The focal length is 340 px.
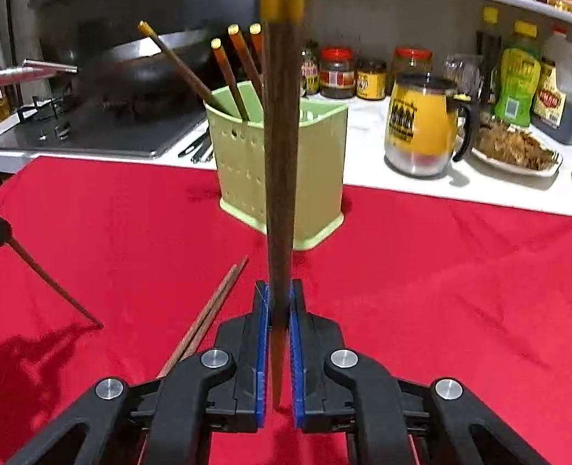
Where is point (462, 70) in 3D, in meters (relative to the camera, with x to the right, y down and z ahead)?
(0.384, -0.340, 0.597)

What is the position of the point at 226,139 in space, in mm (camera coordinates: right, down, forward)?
(-60, -93, 329)

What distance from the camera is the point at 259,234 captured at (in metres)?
0.366

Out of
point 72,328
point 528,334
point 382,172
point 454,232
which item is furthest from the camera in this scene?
point 382,172

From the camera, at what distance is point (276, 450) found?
0.643 feet

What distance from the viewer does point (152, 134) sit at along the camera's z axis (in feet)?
1.910

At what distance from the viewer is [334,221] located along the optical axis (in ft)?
1.214

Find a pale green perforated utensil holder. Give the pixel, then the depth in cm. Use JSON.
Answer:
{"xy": [319, 172], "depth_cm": 30.9}

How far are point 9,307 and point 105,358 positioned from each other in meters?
0.156

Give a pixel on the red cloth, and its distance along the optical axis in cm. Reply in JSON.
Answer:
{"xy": [438, 301], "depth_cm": 28.5}

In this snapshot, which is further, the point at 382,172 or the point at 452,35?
the point at 452,35

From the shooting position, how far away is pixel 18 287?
0.301 meters

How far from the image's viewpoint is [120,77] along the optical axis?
0.532 m

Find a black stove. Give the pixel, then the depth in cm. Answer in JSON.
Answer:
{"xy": [97, 135], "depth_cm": 60.3}

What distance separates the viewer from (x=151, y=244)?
14.15 inches

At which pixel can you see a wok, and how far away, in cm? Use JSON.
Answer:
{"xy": [146, 64], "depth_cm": 51.9}

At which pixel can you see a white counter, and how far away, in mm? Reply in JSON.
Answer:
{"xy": [372, 168], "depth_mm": 479}

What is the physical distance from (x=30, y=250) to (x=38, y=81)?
43.05 inches

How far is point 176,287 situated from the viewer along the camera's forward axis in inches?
12.24

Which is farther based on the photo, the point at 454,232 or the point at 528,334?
the point at 454,232

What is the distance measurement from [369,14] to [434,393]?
2.611 ft

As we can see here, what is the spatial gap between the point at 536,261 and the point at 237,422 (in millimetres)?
381

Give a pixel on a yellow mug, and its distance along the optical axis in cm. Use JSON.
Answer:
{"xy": [421, 124], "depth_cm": 39.5}
